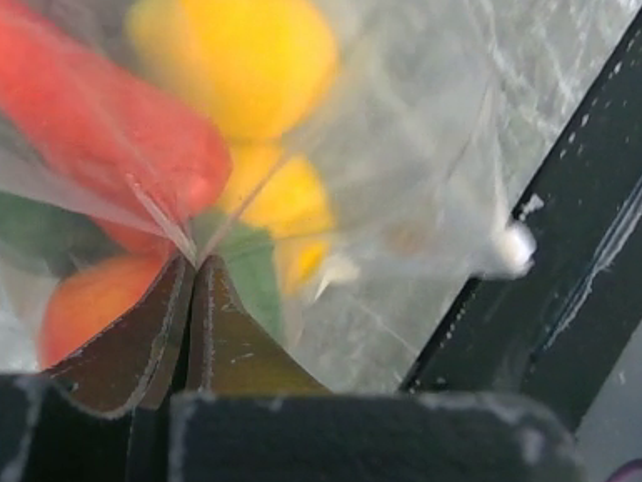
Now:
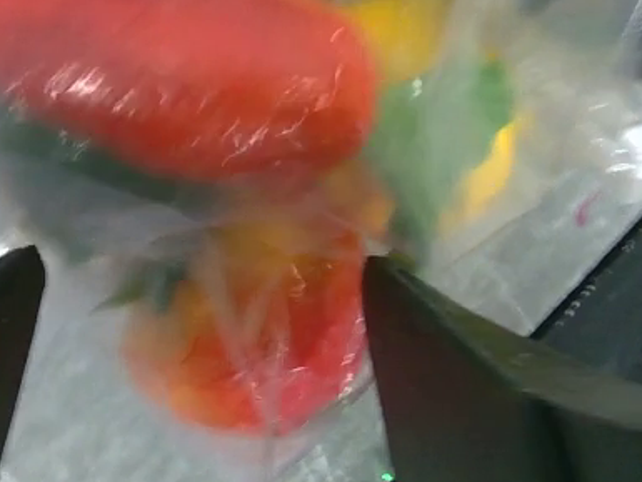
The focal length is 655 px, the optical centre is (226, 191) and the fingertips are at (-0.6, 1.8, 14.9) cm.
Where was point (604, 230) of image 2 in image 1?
[456, 264]
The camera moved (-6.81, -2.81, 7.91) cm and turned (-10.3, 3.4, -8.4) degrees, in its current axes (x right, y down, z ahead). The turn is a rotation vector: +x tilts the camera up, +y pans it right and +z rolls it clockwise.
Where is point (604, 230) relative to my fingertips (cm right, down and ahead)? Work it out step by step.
In image 1: (456, 264)
Lens distortion: small
Without the rotation = (456, 264) rotated by (10.3, -3.4, 8.4) degrees = (407, 175)
Parallax in x = 407 - 604 = -197 px
Pixels from centre = 407 - 226 = 181 px
Depth = (focal length * move right - pixels from centre * move ahead) / parallax = (655 * (-6.81) - 181 * 7.91) / (-197) = (-4460.55 - 1431.71) / (-197) = -5892.26 / (-197) = 29.9 cm
Right of the camera ~ 17.5 cm
Down from the camera ~ 1.8 cm
From the fingertips = (right, down, depth) - fingertips = (17.5, 1.8, 29.9) - (-0.6, 1.8, 14.9) = (18.1, 0.0, 15.0) cm
Is that point where the fingertips would close? no
